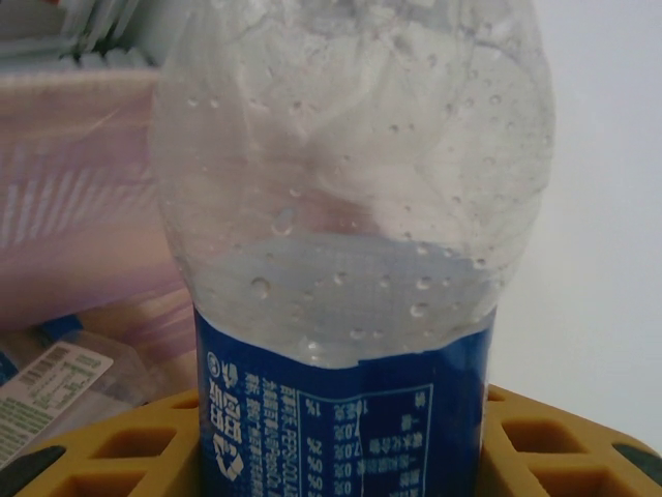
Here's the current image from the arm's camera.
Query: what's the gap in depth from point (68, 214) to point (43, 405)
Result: 2.9 in.
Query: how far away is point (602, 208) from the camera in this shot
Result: 12.4 in.
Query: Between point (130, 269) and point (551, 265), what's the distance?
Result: 13.1 in.
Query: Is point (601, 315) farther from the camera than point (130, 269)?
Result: Yes.
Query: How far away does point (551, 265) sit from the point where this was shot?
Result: 14.0 in.
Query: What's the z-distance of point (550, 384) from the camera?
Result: 16.2 in.
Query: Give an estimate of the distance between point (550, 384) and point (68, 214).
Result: 17.5 in.
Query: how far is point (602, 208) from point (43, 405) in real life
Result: 15.9 in.
